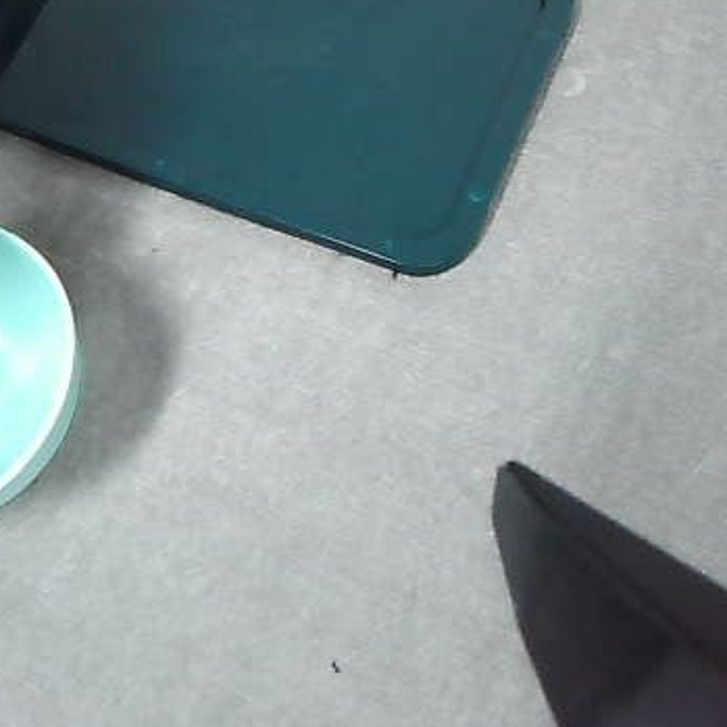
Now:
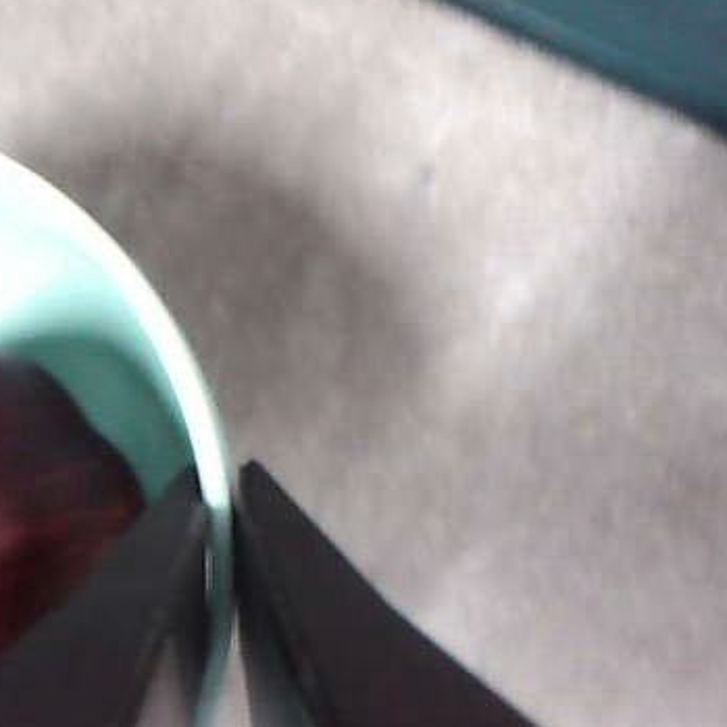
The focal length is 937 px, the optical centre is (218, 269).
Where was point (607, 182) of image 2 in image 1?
[221, 244]
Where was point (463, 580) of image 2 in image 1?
[176, 399]
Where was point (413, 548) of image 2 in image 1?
[156, 392]
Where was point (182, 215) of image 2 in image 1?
hidden
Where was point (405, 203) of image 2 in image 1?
[146, 261]
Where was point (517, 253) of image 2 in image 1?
[190, 274]
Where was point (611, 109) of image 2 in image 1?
[221, 218]
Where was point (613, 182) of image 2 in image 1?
[223, 244]
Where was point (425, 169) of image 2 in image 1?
[153, 247]
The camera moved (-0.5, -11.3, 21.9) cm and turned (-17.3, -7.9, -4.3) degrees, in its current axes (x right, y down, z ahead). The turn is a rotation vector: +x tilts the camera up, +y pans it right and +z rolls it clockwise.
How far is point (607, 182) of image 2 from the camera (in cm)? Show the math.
Match in image 1: (221, 244)
Lens distortion: small
Without the rotation = (221, 244) rotated by (17.3, 7.9, 4.3) degrees = (369, -47)
Shift in x = 369 - 607 = -238 px
Pixels from centre = 369 - 218 = 151 px
Depth = (focal length · move right - pixels from centre · move ahead) / shift = (937 · (-0.5) - 151 · 21.9) / (-238) = (-468.5 - 3306.9) / (-238) = -3775.4 / (-238) = 15.9 cm
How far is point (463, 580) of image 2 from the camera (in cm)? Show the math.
Match in image 1: (176, 399)
Lens distortion: small
Without the rotation = (176, 399) rotated by (17.3, 7.9, 4.3) degrees = (307, 115)
Shift in y = 115 - 580 = -465 px
Pixels from centre = 115 - 269 = -154 px
Depth = (focal length · move down - pixels from centre · move ahead) / shift = (937 · (-11.3) - (-154) · 21.9) / (-465) = (-10588.1 - (-3372.6)) / (-465) = -7215.5 / (-465) = 15.5 cm
